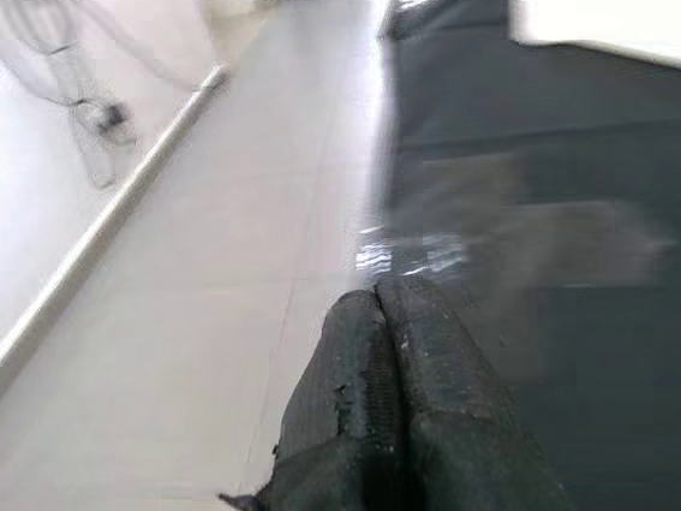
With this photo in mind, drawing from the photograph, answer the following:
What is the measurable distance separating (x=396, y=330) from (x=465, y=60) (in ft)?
1.286

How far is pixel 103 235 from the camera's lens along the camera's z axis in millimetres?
1318

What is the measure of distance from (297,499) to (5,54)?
4.442 feet

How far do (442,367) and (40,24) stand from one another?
1440mm

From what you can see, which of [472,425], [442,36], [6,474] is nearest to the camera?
[472,425]

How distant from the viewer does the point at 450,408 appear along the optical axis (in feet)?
0.200

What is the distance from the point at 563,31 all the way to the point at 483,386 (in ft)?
1.321

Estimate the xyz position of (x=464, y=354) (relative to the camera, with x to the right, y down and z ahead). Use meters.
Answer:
(0.018, 0.014, 0.069)

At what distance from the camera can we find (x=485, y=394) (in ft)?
0.206

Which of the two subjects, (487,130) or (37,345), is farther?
(37,345)

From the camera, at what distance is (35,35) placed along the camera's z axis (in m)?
1.158

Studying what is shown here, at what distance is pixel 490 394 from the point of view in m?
0.063

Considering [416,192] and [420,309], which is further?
[416,192]

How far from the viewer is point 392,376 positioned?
0.069 meters

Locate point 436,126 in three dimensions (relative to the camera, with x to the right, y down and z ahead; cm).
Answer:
(7.0, -9.4, 35.3)

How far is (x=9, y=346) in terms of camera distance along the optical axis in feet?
3.672

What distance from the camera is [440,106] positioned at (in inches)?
14.60

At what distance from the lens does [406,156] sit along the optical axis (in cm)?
33.7

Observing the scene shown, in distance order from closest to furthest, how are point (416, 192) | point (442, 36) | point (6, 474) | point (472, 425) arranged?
1. point (472, 425)
2. point (416, 192)
3. point (442, 36)
4. point (6, 474)

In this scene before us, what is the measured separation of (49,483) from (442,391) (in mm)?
1184

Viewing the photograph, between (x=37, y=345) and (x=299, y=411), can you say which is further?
(x=37, y=345)

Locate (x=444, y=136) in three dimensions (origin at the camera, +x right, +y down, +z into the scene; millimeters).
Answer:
(73, -83, 339)

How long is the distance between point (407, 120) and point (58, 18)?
1.228 metres
